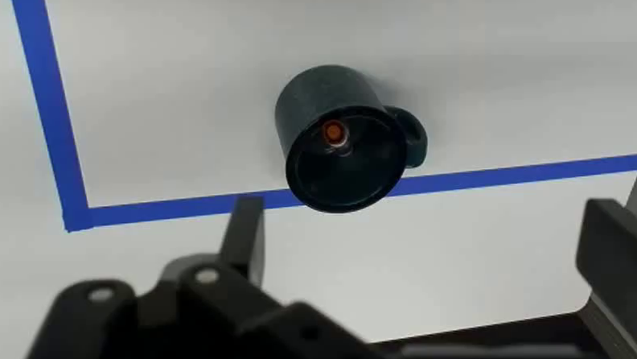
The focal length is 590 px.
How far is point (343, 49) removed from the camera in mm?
517

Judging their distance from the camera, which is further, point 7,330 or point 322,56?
point 7,330

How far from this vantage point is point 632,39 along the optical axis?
57.4cm

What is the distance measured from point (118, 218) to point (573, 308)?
61.0 cm

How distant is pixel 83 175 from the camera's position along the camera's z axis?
0.541 m

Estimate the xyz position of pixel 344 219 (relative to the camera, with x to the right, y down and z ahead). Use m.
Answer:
(0.028, 0.042, 0.638)

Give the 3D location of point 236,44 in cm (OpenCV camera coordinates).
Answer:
(-7.0, -11.4, 49.4)

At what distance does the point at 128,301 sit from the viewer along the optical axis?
0.106m

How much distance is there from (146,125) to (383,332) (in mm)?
419

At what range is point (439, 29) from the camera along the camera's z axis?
0.525 metres

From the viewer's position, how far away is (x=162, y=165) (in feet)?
1.809

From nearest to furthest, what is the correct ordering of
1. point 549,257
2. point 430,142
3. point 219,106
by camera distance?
point 219,106 < point 430,142 < point 549,257

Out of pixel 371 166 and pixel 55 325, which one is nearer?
pixel 55 325

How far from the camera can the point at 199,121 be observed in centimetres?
53.1

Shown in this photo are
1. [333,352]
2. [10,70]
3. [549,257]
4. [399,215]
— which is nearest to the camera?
[333,352]

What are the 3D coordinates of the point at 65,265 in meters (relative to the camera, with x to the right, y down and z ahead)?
(-0.257, 0.087, 0.599)

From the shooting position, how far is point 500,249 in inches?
28.21

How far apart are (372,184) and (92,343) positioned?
17.06 inches

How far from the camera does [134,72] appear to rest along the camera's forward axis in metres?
0.491

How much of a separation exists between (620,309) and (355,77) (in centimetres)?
39.5

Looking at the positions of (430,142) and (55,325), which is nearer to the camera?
(55,325)

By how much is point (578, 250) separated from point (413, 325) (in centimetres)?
63.6

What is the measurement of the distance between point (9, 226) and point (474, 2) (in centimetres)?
47.7
